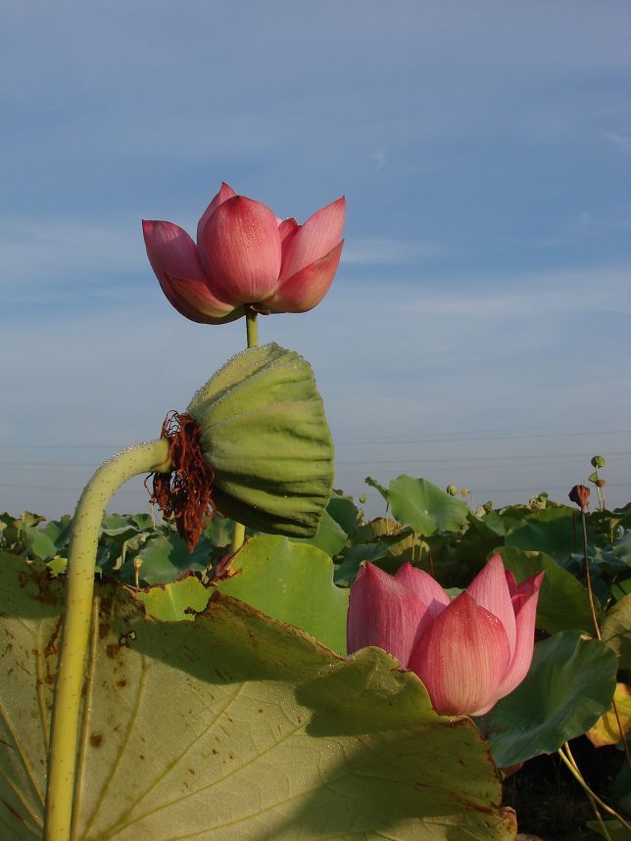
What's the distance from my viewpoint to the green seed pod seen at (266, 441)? ~70.8 cm
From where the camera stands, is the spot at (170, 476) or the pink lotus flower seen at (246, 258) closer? The spot at (170, 476)
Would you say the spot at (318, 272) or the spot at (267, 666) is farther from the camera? The spot at (318, 272)
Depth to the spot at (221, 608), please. ~68.1 cm
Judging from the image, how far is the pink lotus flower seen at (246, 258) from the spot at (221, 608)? ~47.9 cm
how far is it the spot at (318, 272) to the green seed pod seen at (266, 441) ~46.2 cm
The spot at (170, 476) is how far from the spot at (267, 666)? ~11.2 cm
